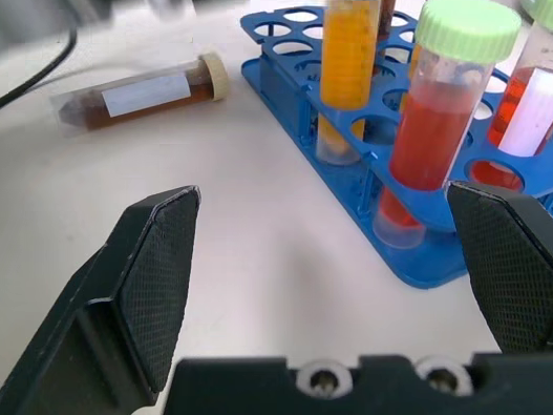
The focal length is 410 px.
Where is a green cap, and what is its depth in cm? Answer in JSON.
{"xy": [465, 28], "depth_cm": 13.6}
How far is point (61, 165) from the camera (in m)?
0.250
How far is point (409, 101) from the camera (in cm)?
16.8
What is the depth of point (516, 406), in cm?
4.5
